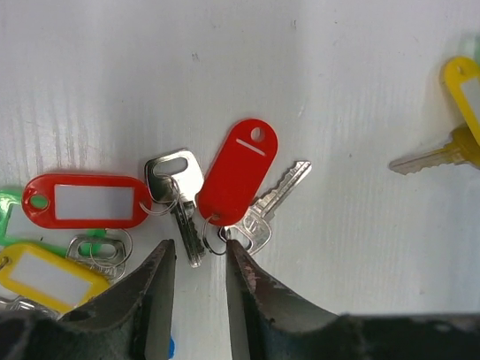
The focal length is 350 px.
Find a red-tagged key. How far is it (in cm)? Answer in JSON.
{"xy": [235, 177], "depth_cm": 14.8}
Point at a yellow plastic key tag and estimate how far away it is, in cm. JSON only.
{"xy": [52, 280], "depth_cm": 13.9}
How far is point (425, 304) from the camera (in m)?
0.189
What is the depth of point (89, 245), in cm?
14.2
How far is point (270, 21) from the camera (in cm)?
14.0
